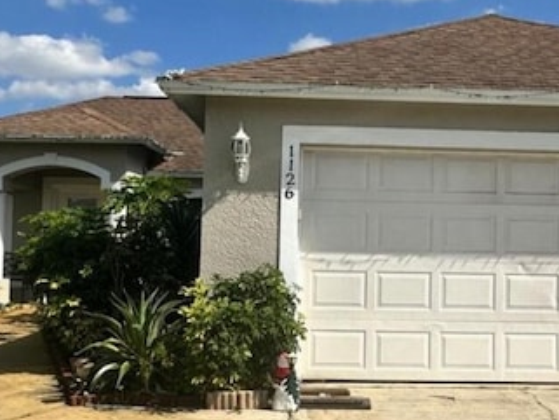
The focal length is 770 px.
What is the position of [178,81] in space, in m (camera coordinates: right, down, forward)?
(-0.96, -1.23, 7.56)

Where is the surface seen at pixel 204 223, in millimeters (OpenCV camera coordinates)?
(-725, 138, 7695)

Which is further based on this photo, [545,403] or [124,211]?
[124,211]

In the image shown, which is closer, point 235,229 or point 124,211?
point 235,229

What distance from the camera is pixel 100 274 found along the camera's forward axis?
28.6 ft

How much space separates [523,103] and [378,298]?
244 centimetres

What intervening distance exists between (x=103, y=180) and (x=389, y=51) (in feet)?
26.6

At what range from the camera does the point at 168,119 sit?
65.2 feet

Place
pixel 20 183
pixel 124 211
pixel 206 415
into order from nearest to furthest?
1. pixel 206 415
2. pixel 124 211
3. pixel 20 183

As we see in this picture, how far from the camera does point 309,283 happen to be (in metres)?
7.85

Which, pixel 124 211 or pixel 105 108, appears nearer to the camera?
pixel 124 211

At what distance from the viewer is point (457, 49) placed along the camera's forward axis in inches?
352

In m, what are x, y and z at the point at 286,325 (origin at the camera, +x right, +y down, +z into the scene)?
(0.07, 1.05, 7.05)

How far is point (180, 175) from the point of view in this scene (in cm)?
1610

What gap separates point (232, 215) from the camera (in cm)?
769

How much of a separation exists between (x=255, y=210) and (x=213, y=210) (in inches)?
16.1

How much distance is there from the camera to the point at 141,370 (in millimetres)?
7163

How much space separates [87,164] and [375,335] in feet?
29.7

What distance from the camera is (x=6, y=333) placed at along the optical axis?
38.7 ft

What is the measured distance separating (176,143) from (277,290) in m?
11.1

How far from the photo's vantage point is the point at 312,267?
25.7ft

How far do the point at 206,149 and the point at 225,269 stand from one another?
120 centimetres

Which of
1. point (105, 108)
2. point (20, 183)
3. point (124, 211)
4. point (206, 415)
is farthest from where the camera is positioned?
point (105, 108)
